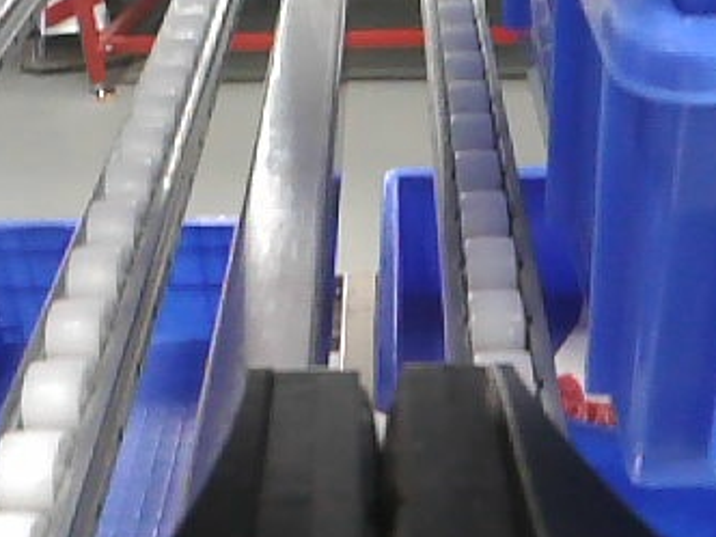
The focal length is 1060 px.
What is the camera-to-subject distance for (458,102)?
0.572 meters

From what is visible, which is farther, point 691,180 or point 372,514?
point 691,180

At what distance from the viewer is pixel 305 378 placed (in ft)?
0.376

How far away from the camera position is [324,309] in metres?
0.444

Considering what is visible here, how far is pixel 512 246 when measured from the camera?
18.41 inches

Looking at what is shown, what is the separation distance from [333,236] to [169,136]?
13.1 centimetres

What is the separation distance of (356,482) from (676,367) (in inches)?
9.89

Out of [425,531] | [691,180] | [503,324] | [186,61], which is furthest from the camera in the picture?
[186,61]

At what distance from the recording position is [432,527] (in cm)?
9.3

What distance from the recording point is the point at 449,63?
61.2 centimetres

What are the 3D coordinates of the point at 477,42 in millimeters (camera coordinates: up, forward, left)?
(138, 639, -73)

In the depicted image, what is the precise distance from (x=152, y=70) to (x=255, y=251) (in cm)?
20.9

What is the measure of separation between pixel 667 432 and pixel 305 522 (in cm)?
27.4

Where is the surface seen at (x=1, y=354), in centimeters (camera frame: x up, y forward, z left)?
(-8.3, 107.7, 35.1)

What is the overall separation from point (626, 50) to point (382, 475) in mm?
183

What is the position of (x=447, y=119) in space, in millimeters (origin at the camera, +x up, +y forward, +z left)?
(79, 564, -48)

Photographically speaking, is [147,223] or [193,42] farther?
[193,42]

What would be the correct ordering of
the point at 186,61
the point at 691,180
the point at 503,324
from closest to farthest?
the point at 691,180, the point at 503,324, the point at 186,61

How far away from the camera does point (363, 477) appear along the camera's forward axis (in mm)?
98

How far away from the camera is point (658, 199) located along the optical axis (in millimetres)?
299

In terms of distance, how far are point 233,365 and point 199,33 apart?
31.9cm

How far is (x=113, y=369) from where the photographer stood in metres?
0.439
